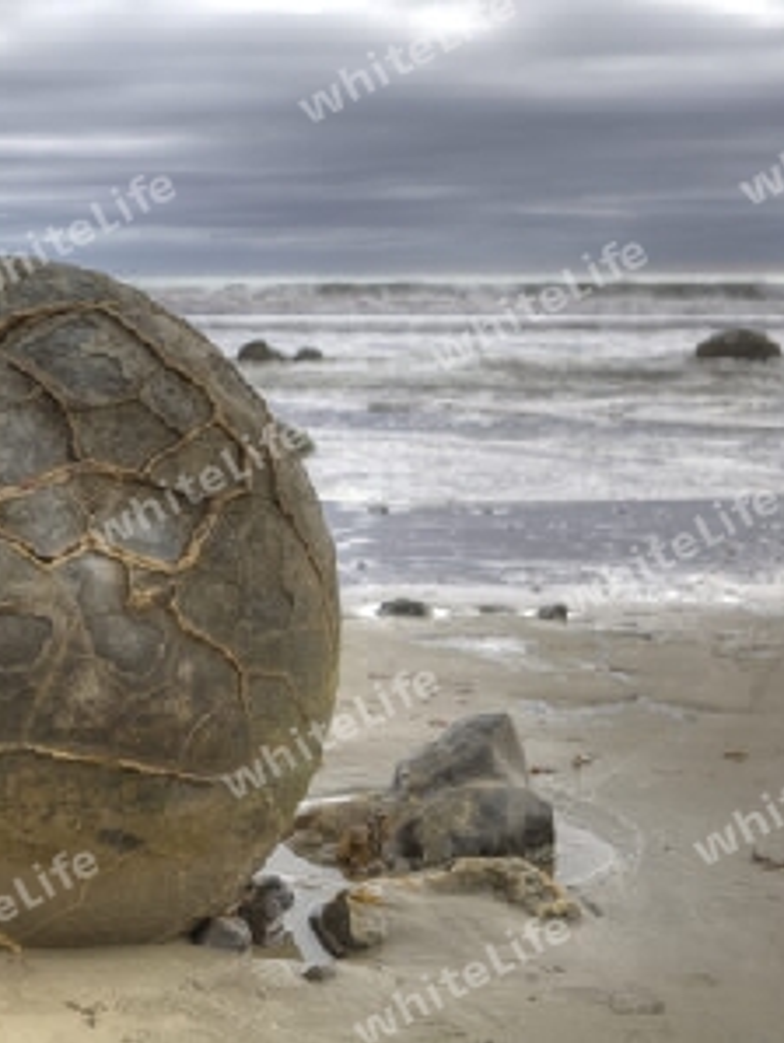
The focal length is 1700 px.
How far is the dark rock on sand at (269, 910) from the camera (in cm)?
509.2
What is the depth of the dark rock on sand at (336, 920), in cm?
495.7
